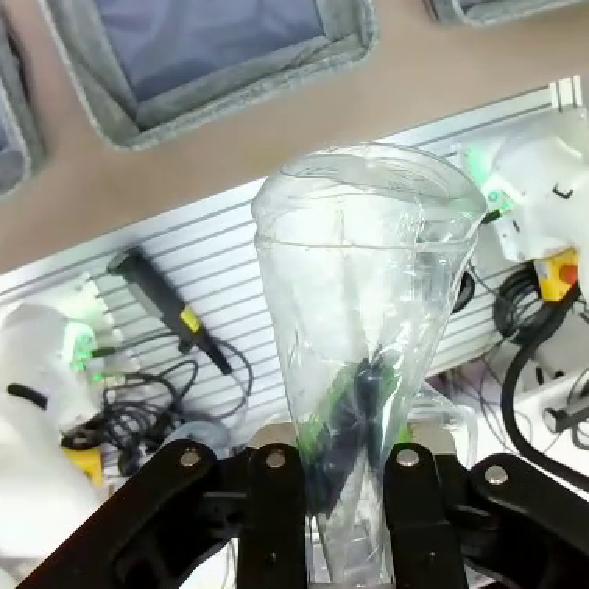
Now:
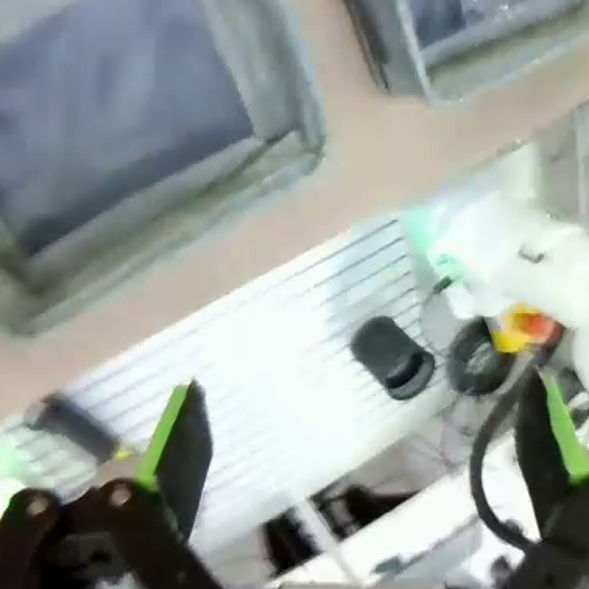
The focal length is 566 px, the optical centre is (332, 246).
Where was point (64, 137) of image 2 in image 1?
[182, 17]
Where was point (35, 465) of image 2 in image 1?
[108, 316]
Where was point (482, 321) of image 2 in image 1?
[532, 269]
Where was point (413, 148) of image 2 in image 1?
[458, 72]
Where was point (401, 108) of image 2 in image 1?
[448, 34]
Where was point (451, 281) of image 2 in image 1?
[499, 214]
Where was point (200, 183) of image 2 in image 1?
[278, 66]
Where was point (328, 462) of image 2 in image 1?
hidden
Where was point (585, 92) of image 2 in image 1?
out of view
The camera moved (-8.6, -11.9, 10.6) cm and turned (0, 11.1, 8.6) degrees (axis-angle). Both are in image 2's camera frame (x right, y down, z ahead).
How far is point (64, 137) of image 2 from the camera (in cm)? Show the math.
In image 1: (182, 17)
Lens distortion: too large to triangulate
Depth by eye ≈ 38.0 cm
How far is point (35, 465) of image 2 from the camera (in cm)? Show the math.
In image 1: (108, 316)
Lens distortion: too large to triangulate
Depth by eye ≈ 62.0 cm
